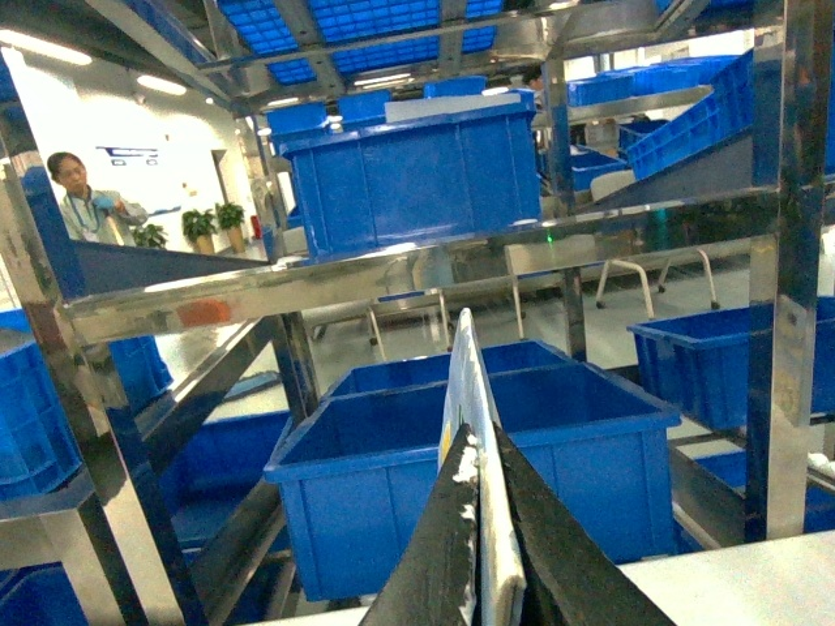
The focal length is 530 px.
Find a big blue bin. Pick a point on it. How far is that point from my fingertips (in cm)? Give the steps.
Where the fingertips would meet: pixel (473, 443), depth ≈ 10.0 cm
Big blue bin: pixel (427, 179), depth ≈ 71.5 cm
Ahead = object depth − fingertip depth = 71.5 − 10.0 = 61.5 cm
Right of the fingertips ≈ -0.9 cm
Down from the fingertips ≈ -22.0 cm
Total distance = √(ahead² + right² + down²) = √(61.5² + (-0.9)² + (-22.0)²) = 65.3 cm
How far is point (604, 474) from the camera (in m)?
0.59
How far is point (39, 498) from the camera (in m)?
0.55
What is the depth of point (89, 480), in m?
0.57
